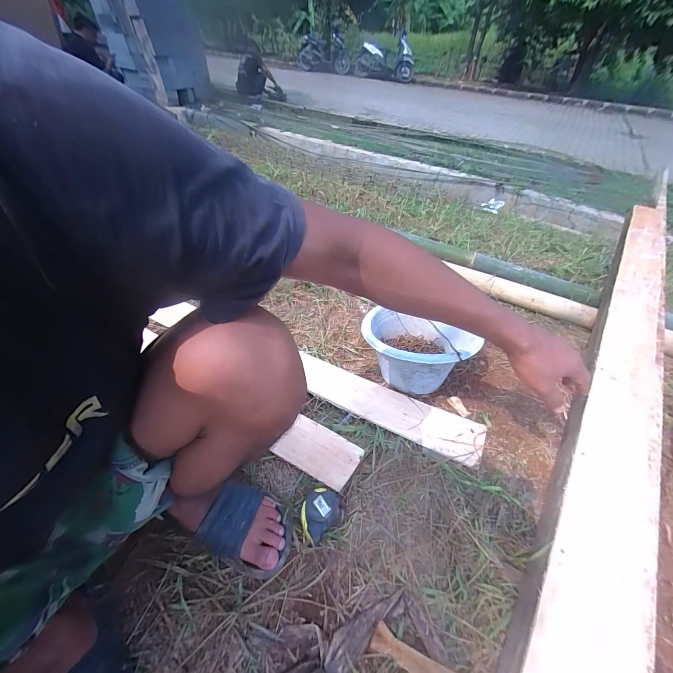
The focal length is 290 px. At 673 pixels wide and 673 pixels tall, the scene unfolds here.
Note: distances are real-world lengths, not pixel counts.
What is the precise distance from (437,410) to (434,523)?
0.222m

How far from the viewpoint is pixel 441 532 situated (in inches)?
19.64

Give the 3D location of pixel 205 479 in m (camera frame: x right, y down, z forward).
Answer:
(-0.142, 0.154, 0.313)

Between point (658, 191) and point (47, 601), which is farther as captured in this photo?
point (658, 191)

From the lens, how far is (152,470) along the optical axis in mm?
279

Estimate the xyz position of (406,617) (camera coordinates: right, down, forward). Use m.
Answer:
(0.106, 0.424, 0.438)

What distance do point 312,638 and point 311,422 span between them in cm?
33.6

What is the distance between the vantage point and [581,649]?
348mm

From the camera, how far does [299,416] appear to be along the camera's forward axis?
653mm

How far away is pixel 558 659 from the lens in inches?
13.47

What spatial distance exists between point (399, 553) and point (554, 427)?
419mm

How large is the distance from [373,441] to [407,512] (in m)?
0.141

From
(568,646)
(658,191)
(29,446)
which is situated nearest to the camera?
(29,446)

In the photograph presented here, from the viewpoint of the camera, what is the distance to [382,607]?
1.455 ft

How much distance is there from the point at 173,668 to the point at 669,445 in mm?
970

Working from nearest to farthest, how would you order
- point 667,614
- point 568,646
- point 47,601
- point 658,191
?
point 47,601 → point 568,646 → point 667,614 → point 658,191

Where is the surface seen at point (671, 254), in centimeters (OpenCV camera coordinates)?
(201.9, -49.4, 174.7)

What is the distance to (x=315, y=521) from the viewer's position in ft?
1.612

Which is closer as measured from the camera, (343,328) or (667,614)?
(667,614)

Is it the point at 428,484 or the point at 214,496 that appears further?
the point at 428,484

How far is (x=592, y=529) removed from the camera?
17.25 inches

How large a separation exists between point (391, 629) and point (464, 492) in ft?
0.786

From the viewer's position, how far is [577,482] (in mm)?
483
